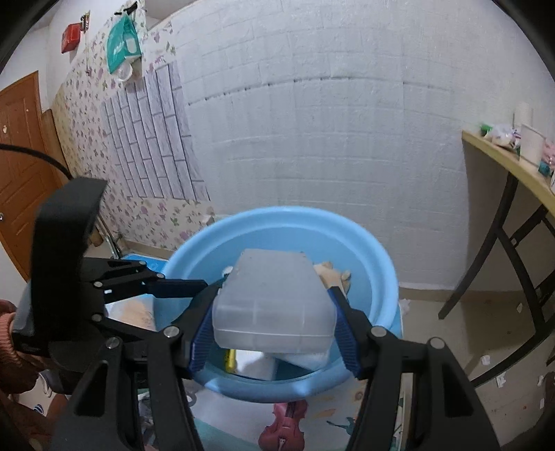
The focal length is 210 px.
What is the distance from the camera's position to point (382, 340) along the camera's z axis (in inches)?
2.68

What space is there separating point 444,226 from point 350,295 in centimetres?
58.9

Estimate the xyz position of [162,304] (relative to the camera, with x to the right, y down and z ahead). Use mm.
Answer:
(-114, 71, 185)

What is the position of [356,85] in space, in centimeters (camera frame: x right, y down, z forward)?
(20.8, -38.5, 42.4)

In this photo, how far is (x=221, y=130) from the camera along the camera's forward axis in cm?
62.7

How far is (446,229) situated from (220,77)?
0.894 metres

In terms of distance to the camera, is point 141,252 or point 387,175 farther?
point 141,252

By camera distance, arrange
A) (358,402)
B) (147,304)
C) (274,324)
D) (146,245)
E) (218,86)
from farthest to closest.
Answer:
(146,245) → (218,86) → (147,304) → (358,402) → (274,324)

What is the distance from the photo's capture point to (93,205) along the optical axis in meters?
0.104

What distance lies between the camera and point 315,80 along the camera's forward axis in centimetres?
45.0

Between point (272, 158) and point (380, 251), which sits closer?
point (380, 251)

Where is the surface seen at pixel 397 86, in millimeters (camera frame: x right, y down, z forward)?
(314, -380, 381)

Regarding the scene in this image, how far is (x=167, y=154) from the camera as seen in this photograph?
75.4 centimetres

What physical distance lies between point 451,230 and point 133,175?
1435mm

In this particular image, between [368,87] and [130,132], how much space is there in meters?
0.968

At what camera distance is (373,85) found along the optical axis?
40.5 centimetres

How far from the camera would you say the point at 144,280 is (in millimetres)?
152

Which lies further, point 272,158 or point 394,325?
point 272,158

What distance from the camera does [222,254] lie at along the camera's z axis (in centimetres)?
29.3

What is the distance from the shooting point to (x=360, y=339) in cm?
7.1

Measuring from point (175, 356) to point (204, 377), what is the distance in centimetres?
7.9

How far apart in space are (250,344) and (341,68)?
0.601 meters

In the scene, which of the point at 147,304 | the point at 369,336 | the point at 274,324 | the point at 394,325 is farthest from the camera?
the point at 147,304
